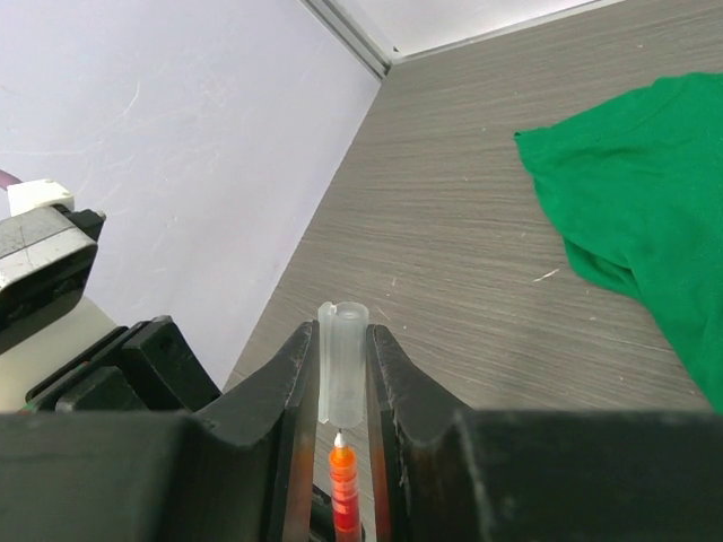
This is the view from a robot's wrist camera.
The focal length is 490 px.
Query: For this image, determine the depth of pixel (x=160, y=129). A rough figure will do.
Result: Roughly 669 millimetres.
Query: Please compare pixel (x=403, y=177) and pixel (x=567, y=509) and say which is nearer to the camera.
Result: Pixel (x=567, y=509).
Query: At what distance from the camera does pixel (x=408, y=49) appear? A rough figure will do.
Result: Roughly 801 millimetres.
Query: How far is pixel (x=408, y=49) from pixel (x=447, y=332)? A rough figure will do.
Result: Roughly 528 millimetres.
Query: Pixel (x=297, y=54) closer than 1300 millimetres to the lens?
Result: Yes.
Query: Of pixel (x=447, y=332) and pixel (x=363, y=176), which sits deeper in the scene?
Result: Pixel (x=363, y=176).
